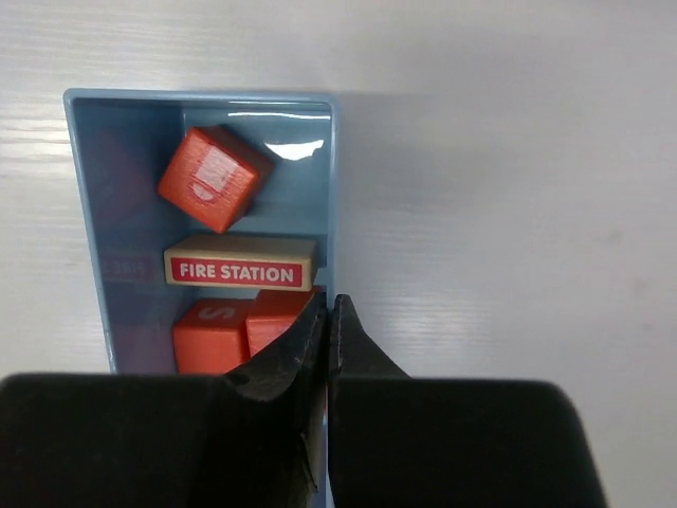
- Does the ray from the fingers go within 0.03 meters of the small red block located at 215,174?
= No.
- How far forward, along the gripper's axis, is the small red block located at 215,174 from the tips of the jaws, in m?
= 0.041
